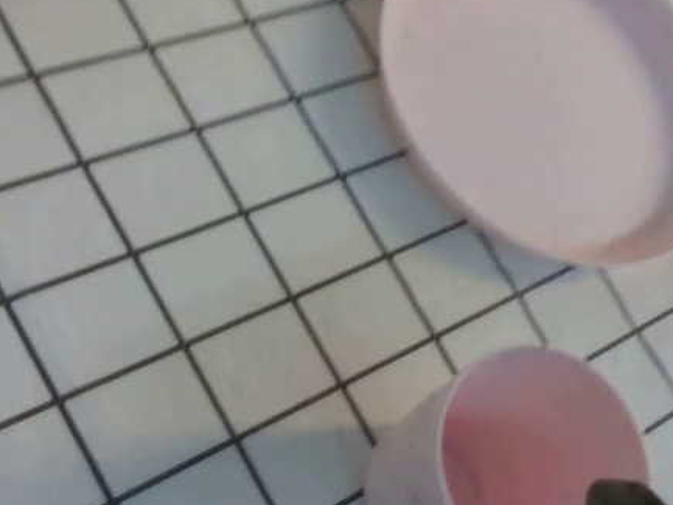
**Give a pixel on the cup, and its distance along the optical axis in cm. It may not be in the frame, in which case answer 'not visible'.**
(505, 462), 34.8 cm

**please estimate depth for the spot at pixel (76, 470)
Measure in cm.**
32.0

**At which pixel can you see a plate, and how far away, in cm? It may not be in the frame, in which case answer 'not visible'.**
(552, 90), 47.1 cm

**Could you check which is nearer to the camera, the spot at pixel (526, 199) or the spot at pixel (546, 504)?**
spot at pixel (546, 504)

